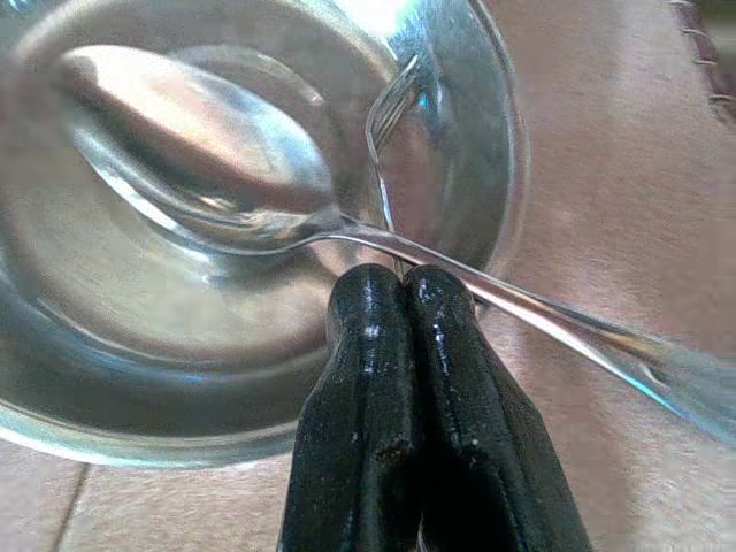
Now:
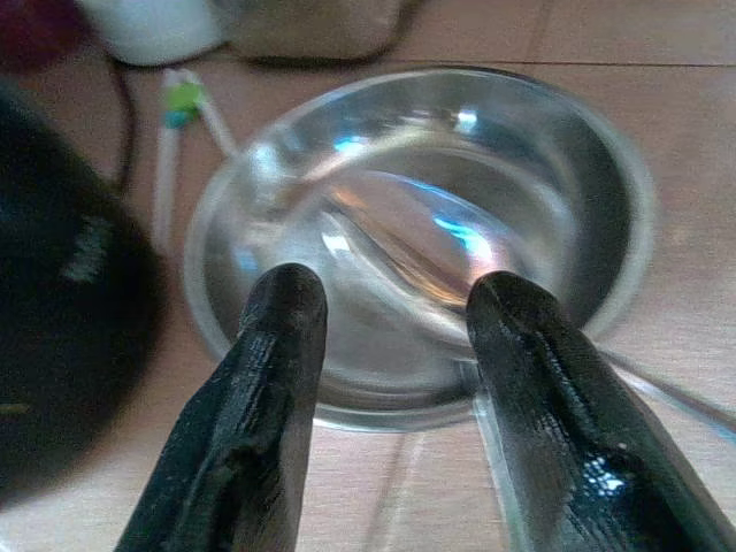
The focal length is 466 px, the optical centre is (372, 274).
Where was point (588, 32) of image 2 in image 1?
out of view
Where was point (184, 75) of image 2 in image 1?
out of view
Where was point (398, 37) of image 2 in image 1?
out of view
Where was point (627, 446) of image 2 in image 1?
on the gripper
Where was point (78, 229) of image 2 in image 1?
out of view
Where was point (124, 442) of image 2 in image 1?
out of view
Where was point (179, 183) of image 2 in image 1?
out of view
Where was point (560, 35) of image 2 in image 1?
out of view
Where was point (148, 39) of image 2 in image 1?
out of view
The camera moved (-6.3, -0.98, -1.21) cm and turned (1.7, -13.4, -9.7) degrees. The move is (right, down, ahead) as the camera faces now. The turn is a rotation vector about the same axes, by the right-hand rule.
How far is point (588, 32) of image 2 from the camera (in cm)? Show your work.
Match in image 1: out of view, so can't triangulate
Depth ≈ 24.8 cm
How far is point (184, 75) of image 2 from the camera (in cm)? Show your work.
Match in image 1: out of view, so can't triangulate
Depth ≈ 30.1 cm
